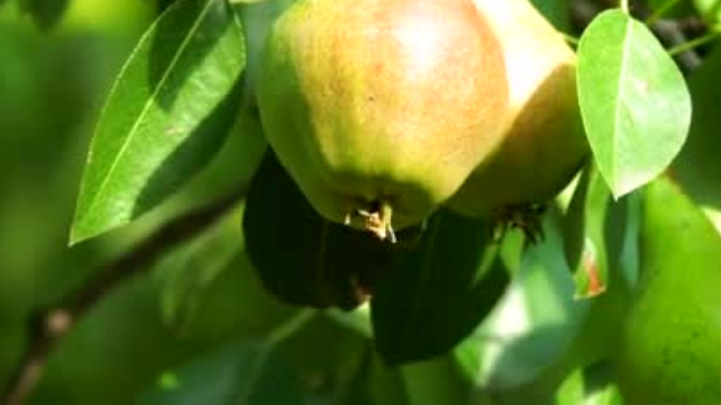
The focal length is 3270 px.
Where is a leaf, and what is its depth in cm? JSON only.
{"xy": [163, 115], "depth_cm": 83.9}
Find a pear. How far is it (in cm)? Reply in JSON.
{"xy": [382, 79], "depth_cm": 76.2}
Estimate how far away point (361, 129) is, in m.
0.764
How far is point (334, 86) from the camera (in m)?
0.765
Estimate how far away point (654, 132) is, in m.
0.808
